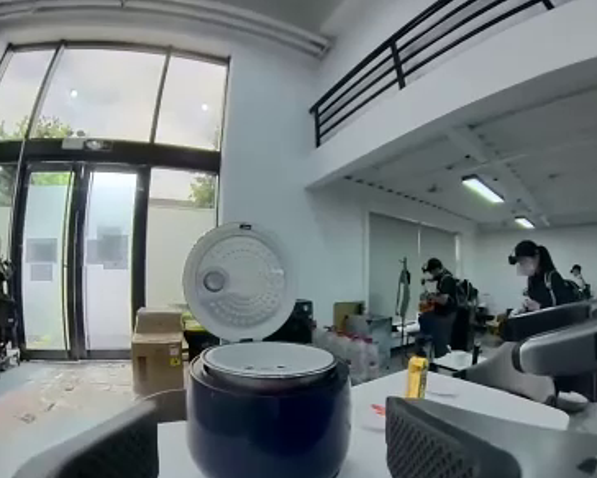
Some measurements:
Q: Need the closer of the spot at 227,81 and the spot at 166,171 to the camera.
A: The spot at 166,171
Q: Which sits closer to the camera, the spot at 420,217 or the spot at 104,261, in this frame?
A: The spot at 104,261
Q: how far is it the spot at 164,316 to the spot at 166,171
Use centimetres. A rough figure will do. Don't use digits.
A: Two hundred fifteen centimetres
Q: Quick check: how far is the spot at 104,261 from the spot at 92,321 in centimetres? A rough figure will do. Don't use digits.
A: Eighty-five centimetres
